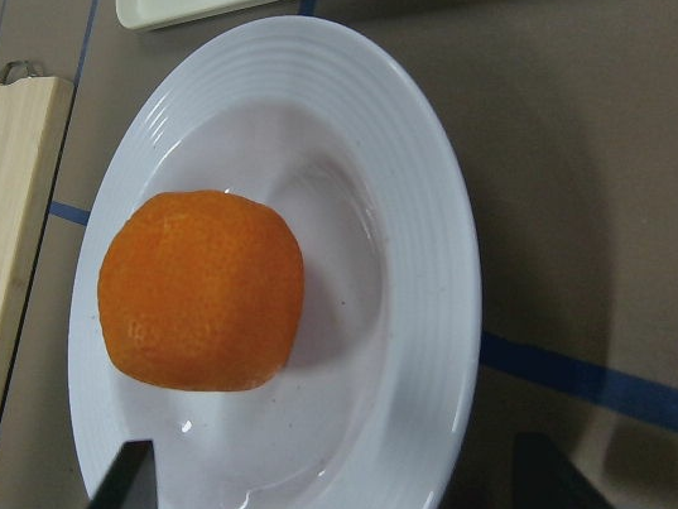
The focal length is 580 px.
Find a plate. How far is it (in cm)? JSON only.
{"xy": [292, 115], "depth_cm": 21.3}
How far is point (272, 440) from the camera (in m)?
0.219
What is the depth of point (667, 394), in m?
0.136
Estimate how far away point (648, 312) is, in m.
0.142
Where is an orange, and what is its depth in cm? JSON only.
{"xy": [202, 279], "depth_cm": 17.9}
